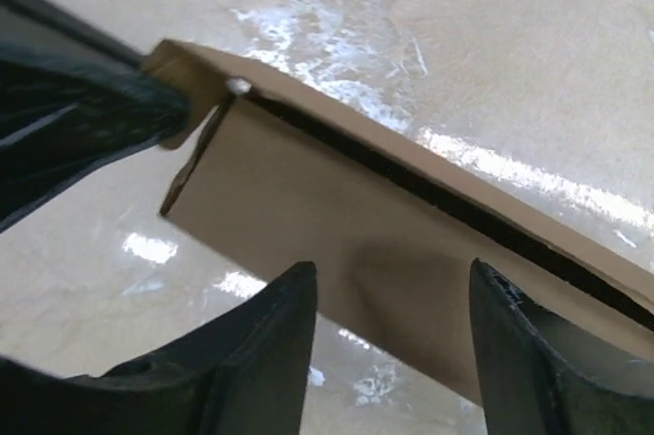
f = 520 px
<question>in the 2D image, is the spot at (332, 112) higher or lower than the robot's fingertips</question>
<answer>Higher</answer>
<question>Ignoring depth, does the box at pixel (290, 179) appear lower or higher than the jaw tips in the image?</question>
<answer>Higher</answer>
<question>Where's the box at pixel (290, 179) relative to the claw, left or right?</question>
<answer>left</answer>
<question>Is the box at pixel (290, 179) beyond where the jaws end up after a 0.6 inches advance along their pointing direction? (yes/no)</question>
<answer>Yes</answer>
